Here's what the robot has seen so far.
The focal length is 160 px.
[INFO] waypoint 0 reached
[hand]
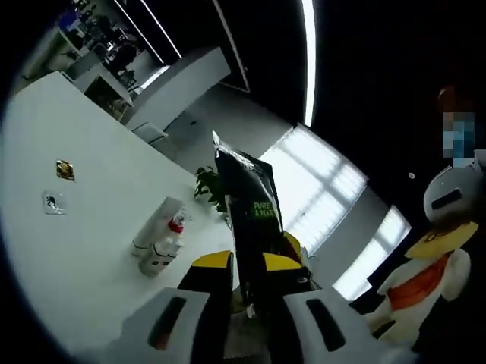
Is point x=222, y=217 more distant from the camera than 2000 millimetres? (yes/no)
no

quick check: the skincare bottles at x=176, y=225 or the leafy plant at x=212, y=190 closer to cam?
the skincare bottles

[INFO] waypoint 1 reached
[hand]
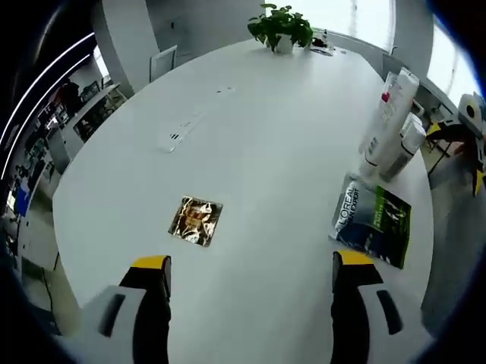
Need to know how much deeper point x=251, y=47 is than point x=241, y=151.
560 millimetres

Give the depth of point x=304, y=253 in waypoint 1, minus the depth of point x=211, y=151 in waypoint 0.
-2885 millimetres

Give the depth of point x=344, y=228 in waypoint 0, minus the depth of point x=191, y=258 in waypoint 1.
1965 millimetres

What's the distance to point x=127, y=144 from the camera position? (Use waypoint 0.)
724 millimetres

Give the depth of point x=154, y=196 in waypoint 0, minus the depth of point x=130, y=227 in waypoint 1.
404 millimetres

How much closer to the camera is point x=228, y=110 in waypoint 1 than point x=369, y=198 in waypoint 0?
1821 millimetres

